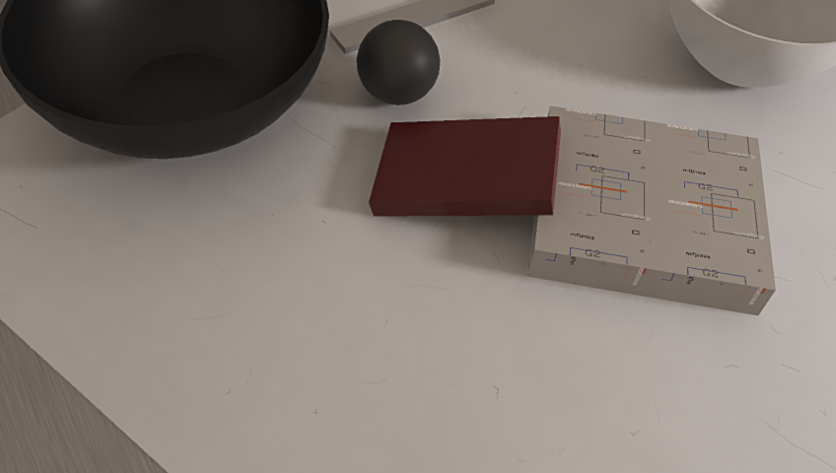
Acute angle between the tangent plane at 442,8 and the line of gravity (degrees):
90
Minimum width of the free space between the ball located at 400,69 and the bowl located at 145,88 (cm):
1.9
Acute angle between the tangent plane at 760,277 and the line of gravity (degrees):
90
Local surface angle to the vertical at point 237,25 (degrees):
54
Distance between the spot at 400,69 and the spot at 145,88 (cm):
13.4
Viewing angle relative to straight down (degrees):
38
